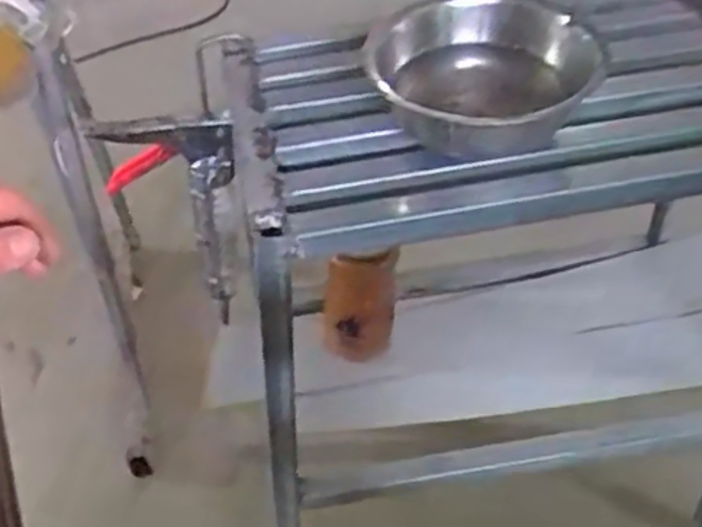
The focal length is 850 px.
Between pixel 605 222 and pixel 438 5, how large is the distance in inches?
20.13

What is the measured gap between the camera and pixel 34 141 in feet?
3.657

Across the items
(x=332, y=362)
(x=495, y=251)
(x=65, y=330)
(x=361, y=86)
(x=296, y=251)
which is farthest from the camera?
(x=65, y=330)

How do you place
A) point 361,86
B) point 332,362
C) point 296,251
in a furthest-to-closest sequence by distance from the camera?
point 332,362, point 361,86, point 296,251

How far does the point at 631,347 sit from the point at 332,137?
1.896 feet

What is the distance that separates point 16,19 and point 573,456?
32.47 inches

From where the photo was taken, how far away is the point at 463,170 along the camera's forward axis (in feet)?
2.534

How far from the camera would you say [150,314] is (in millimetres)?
1462

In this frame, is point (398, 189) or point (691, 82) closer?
point (398, 189)

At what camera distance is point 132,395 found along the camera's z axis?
1.459 metres

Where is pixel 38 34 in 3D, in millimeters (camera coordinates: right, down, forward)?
(-389, -285, 1049)

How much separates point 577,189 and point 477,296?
1.587ft

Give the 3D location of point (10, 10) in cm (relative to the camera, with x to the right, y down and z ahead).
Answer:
(-38.6, -28.7, 95.5)

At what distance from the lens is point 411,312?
1163mm

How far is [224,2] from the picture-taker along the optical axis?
2.258m

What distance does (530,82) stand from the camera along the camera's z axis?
2.732 feet

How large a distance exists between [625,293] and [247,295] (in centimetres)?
52.1

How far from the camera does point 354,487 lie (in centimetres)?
99.4

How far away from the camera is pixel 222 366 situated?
120.2 cm

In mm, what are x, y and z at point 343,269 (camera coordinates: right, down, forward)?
(-10, 7, 1019)

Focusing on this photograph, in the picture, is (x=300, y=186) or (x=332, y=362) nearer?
(x=300, y=186)

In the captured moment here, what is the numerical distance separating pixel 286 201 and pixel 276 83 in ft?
0.579

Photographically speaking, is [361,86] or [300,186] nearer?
[300,186]
